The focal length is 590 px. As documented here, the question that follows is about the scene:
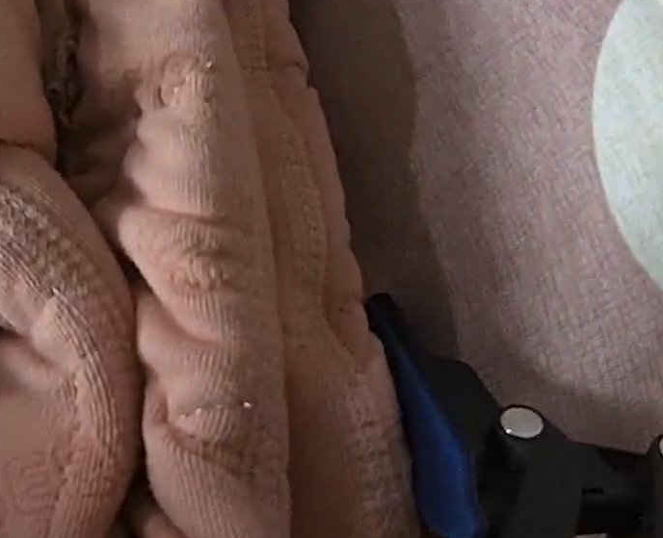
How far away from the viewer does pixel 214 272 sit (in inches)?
3.01

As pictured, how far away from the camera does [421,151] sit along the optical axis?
0.119m

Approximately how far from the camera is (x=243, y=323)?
7.7cm

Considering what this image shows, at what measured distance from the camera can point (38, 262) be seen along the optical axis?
73 mm

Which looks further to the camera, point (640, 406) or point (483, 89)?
point (483, 89)

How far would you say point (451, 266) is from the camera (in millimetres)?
110

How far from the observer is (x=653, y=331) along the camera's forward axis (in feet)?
0.286

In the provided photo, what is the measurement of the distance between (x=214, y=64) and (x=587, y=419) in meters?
0.083

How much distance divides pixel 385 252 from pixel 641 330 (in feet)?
0.173

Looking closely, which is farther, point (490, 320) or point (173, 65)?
point (490, 320)

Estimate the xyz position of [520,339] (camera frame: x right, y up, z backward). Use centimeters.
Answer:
(3.3, -1.3, -10.0)

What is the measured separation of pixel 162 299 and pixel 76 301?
1.2 cm

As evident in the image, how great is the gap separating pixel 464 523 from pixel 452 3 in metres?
0.103

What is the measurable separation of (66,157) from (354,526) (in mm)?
76

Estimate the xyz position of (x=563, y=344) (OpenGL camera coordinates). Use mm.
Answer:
(40, -14, -95)

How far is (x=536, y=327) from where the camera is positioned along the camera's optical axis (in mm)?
98

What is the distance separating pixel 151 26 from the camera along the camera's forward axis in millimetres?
83

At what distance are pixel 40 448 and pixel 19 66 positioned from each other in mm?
57

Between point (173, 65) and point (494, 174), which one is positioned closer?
point (173, 65)

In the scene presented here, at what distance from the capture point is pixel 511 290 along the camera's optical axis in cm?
10.2

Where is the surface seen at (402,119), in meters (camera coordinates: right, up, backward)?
(0.016, 0.031, -0.122)
